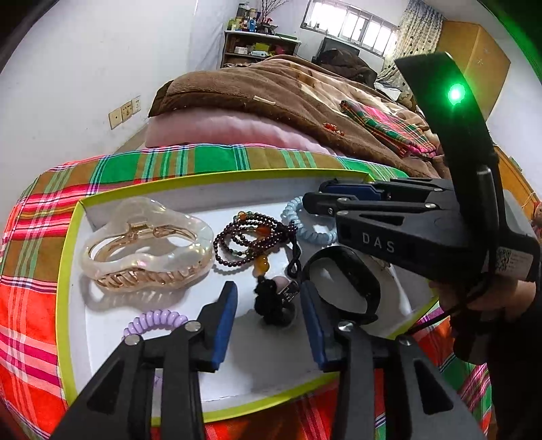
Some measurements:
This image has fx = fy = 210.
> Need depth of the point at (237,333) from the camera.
Along the camera's viewing axis, the point at (237,333) is 118 millimetres out.
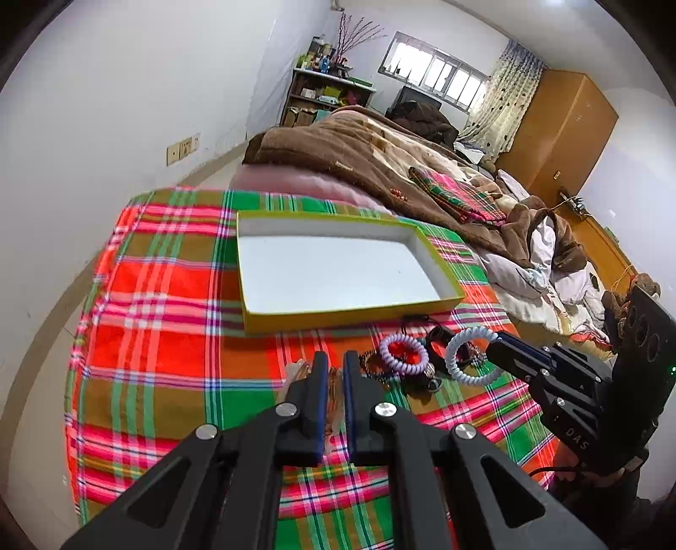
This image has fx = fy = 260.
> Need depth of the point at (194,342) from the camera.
Along the camera's viewing axis, the point at (194,342) is 200 millimetres out.
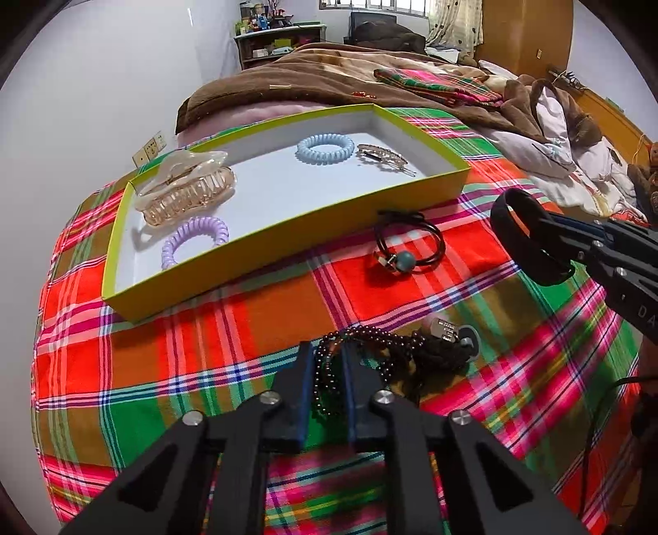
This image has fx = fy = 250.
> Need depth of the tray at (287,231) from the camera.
Along the camera's viewing axis, the tray at (287,231) is 136 millimetres out.
